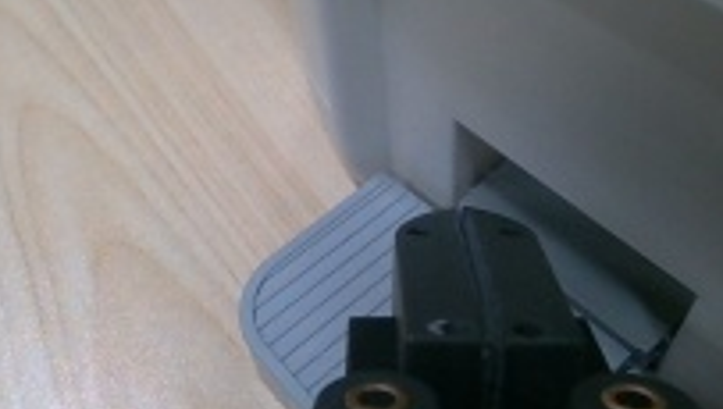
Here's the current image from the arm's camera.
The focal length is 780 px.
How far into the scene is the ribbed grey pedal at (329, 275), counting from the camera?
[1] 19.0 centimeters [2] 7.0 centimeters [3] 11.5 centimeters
3
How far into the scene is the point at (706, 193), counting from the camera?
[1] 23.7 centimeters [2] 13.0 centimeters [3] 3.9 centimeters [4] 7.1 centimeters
4
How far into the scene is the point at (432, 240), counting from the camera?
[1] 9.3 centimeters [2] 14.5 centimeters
1
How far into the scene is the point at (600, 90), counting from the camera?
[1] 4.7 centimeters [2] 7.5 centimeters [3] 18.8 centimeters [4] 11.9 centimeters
2
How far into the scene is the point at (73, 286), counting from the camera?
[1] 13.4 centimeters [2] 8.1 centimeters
1
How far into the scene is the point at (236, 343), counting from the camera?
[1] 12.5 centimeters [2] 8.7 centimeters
1
